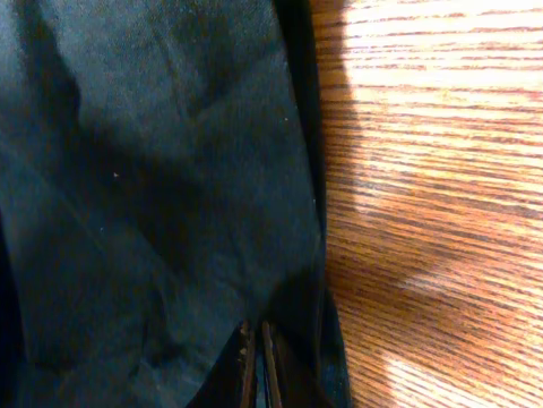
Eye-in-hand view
- Determine whether the spot at (28, 102) is located at a distance greater than 300 millimetres from the camera. Answer yes or no.
- No
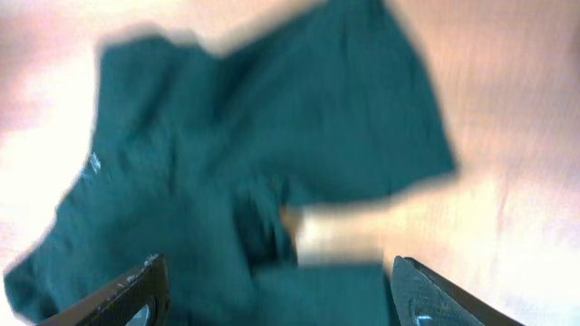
- Determine whether the shorts at pixel (254, 155) is located at a distance greater than 150 millimetres from the camera. Answer yes or no.
- Yes
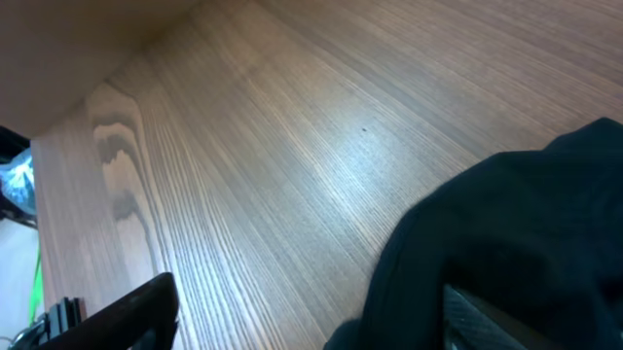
- Determine whether the shorts at pixel (527, 224) is located at a distance greater than 200 millimetres from the camera. Answer yes or no.
- Yes
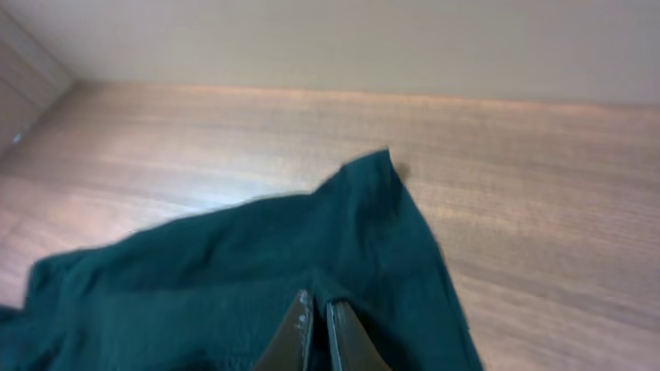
- Determine whether the shorts at pixel (206, 278) is located at a distance greater than 700 millimetres from the camera. Answer yes or no.
- No
